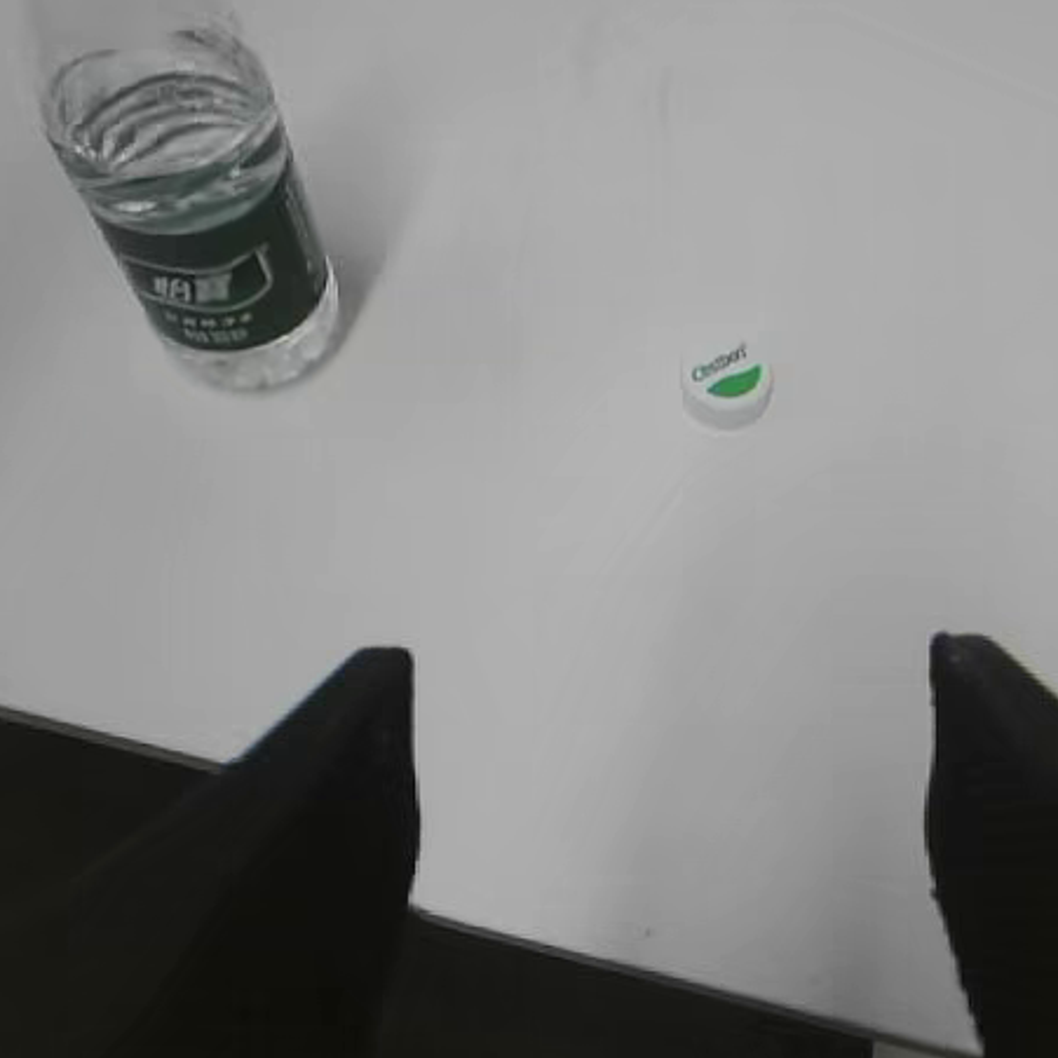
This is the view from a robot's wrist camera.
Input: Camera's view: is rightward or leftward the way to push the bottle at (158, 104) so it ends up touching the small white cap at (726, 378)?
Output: rightward
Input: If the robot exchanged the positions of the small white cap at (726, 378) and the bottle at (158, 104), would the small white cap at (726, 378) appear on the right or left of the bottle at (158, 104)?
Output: left
